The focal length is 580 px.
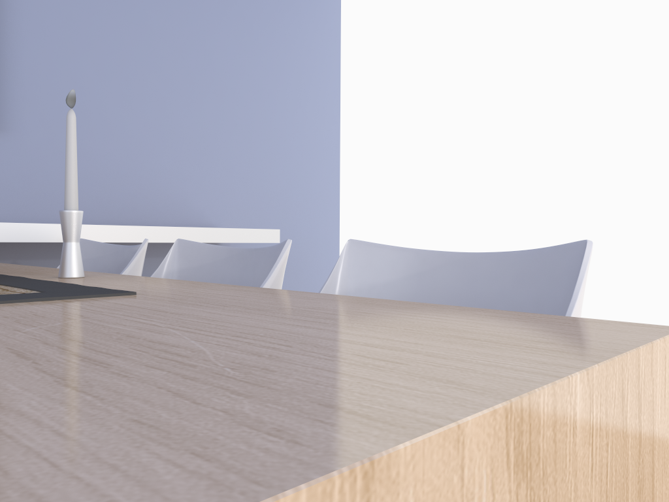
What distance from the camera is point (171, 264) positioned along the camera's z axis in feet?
4.79

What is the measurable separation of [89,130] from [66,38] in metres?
0.37

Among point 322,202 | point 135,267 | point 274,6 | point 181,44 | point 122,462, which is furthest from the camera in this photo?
point 322,202

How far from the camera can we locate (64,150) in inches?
93.9

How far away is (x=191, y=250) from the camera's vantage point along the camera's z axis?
146 centimetres

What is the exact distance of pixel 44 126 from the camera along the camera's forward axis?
91.6 inches

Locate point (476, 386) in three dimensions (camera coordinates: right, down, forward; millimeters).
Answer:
(69, 66, 281)

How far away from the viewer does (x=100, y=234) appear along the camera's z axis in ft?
6.66

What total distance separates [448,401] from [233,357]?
0.14 m

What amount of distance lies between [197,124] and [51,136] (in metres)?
0.70

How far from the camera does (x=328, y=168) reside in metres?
3.50

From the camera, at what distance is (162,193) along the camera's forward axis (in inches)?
107

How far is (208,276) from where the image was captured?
1423 mm

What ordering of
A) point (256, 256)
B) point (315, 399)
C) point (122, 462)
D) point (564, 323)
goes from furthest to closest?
point (256, 256) → point (564, 323) → point (315, 399) → point (122, 462)

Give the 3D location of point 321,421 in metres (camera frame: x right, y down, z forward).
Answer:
(0.00, 0.07, 0.22)

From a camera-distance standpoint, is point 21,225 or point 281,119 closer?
point 21,225

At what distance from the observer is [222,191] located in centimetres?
295

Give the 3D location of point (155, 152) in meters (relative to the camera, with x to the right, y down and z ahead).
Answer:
(-0.83, -0.45, 2.68)

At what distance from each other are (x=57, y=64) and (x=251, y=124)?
1000mm

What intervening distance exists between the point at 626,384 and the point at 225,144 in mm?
2767

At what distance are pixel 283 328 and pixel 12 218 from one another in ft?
7.09

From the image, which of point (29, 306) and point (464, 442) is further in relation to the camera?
point (29, 306)

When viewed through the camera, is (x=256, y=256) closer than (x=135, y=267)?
Yes
